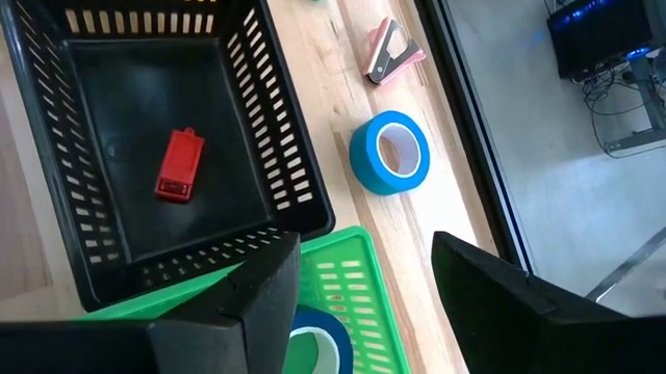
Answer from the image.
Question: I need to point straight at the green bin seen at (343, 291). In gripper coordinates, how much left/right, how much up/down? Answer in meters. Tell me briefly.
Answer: Move the gripper 0.007 meters left and 0.075 meters down.

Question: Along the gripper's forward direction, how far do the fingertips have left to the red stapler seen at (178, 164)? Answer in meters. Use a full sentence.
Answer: Along the tool axis, the red stapler seen at (178, 164) sits beyond the tool tip by 0.072 meters.

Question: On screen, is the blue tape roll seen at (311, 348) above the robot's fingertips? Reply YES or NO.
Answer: NO.

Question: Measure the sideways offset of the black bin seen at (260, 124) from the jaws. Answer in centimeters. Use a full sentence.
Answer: The lateral move that lines the hand up with the black bin seen at (260, 124) is 5.8 centimeters left.

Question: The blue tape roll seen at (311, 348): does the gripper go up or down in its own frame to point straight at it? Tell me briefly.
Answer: Move the gripper down.

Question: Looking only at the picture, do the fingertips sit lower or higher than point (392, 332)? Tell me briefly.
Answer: In the picture, the fingertips appear higher than point (392, 332).

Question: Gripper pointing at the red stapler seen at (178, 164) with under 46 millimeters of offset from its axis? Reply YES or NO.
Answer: NO

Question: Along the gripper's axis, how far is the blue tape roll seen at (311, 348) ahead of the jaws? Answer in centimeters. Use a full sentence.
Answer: The axial distance from the jaws to the blue tape roll seen at (311, 348) is 6.5 centimeters.

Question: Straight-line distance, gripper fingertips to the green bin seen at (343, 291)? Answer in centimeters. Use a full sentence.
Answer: The Euclidean distance from the gripper fingertips to the green bin seen at (343, 291) is 10.6 centimeters.

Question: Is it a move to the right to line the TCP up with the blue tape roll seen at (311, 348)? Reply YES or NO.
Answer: NO

